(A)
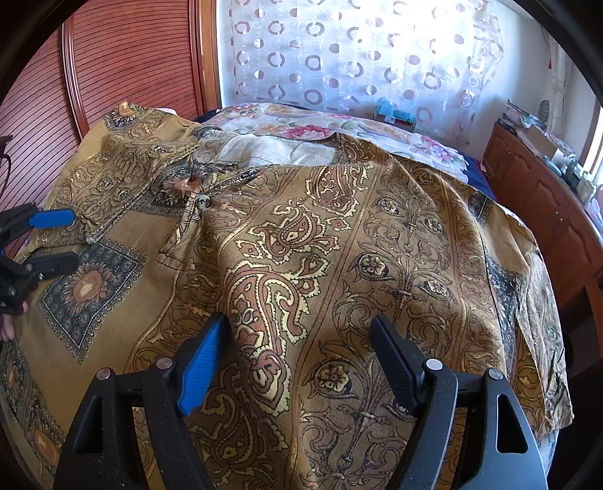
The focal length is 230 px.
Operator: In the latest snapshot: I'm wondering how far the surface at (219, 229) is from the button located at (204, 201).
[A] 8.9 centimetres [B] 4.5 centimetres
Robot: B
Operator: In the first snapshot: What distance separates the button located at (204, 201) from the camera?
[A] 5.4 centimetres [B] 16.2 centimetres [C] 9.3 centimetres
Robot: B
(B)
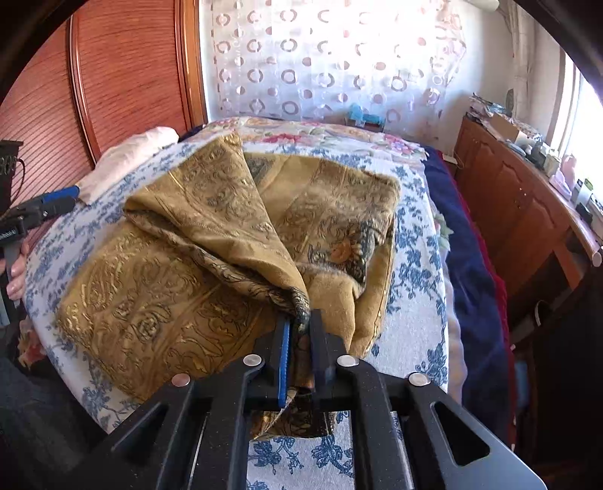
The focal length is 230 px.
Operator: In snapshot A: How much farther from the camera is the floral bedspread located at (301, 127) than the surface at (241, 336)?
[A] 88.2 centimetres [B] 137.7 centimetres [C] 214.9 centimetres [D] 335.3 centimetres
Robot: A
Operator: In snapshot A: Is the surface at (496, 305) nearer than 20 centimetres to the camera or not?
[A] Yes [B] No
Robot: A
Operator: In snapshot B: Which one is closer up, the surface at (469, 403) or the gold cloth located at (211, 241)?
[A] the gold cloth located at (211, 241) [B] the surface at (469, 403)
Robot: A
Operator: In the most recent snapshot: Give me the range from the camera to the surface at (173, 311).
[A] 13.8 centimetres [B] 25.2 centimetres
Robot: A
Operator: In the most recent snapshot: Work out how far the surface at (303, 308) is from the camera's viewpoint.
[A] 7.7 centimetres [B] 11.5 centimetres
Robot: B
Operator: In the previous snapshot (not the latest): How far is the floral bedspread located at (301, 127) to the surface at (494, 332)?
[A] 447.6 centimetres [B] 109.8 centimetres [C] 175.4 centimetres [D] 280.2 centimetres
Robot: B
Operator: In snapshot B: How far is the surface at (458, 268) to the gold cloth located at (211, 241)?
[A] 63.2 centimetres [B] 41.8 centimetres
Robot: A
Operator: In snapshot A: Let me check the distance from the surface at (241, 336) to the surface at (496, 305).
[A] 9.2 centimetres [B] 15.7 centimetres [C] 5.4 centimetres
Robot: B
